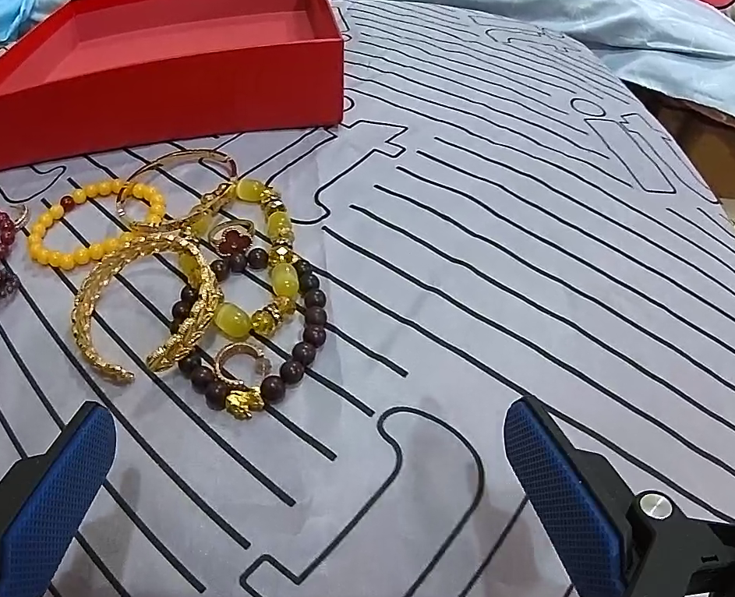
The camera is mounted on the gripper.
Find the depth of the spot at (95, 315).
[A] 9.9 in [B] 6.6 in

[B]

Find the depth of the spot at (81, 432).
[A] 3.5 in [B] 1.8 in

[A]

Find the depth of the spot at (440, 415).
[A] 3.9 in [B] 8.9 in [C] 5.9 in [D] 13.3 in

[C]

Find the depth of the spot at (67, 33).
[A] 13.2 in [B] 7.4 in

[A]

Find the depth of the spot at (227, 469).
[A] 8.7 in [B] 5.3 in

[B]

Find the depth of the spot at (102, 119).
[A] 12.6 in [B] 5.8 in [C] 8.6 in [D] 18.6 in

[C]

